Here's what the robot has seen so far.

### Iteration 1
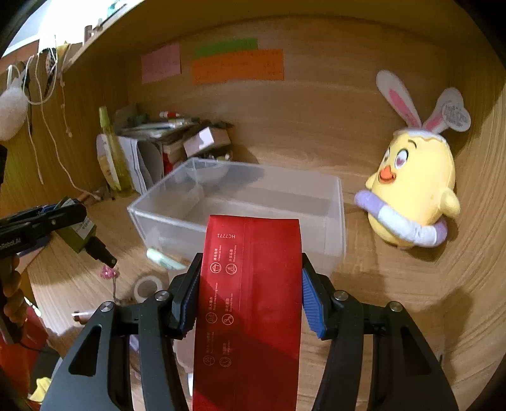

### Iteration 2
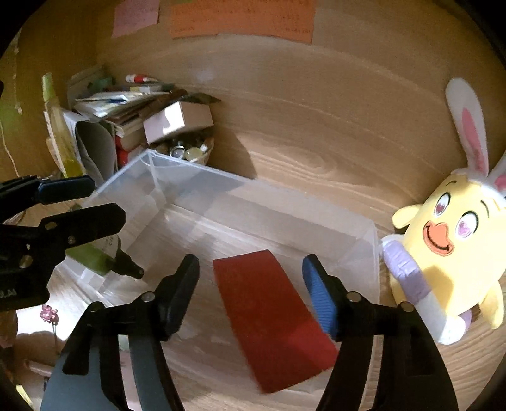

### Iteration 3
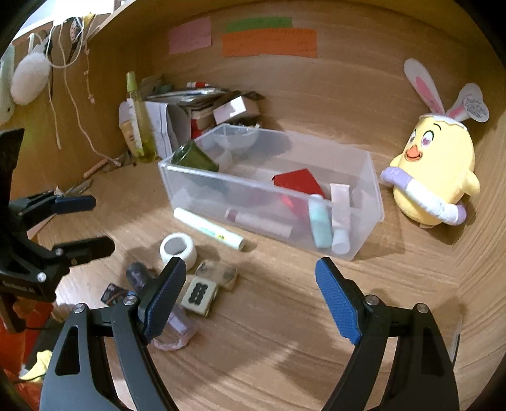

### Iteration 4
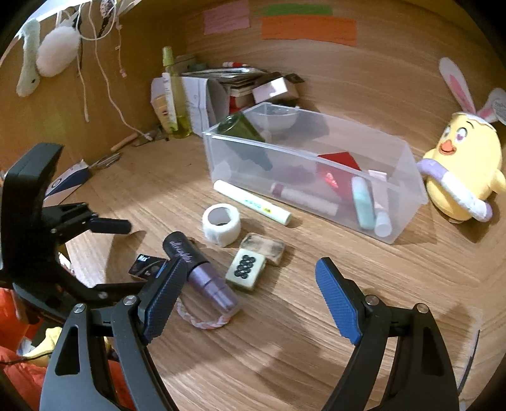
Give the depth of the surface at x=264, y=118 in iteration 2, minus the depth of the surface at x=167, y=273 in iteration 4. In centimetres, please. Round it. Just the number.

14

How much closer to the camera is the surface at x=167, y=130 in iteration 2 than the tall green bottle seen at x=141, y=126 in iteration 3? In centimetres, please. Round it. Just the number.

13

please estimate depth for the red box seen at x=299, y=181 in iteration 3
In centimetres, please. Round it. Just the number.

27

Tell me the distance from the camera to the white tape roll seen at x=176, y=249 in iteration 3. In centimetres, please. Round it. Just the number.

20

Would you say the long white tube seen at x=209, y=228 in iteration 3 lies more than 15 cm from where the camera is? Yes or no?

Yes

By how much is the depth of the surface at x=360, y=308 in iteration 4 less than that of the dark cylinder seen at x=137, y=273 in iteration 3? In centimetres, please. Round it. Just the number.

9

